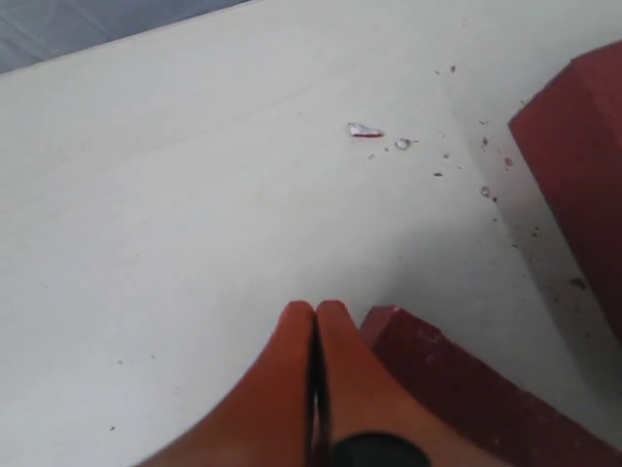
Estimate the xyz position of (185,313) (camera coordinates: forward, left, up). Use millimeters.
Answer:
(162, 42, -34)

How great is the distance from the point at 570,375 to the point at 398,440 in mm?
129

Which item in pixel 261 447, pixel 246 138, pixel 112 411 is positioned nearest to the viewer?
pixel 261 447

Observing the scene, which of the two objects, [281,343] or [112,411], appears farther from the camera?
[112,411]

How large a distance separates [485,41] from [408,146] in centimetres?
5.6

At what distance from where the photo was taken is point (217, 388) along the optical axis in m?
0.16

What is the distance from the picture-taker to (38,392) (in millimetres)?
154

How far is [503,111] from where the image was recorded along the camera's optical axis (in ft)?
0.61

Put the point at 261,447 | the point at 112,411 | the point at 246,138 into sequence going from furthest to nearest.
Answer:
the point at 246,138
the point at 112,411
the point at 261,447

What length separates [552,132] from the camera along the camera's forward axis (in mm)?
161

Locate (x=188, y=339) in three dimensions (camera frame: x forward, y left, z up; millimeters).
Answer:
(160, 40, -42)

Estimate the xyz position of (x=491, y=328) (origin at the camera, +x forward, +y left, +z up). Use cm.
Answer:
(16.6, -6.3, -4.0)

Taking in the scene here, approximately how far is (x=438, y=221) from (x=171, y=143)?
10.2 centimetres

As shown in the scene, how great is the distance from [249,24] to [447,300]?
0.13 metres

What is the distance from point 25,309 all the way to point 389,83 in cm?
15.2

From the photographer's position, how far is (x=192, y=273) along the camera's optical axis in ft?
0.54

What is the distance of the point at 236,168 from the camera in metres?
0.17

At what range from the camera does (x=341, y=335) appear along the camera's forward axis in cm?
9.6

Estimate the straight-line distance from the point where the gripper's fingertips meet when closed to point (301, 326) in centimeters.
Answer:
2.1

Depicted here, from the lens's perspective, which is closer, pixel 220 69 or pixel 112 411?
pixel 112 411

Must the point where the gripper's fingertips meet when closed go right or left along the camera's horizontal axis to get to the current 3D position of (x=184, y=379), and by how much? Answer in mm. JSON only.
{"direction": "left", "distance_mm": 42}

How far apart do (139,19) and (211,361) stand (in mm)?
134

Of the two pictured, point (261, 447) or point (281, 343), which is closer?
point (261, 447)

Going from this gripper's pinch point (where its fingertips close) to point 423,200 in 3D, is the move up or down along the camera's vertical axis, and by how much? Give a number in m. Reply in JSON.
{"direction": "up", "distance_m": 0.036}

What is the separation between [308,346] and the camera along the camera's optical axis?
0.09 m

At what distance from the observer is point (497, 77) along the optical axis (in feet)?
0.62

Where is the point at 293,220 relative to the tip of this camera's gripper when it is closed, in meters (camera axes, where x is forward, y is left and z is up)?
(0.052, 0.008, 0.029)
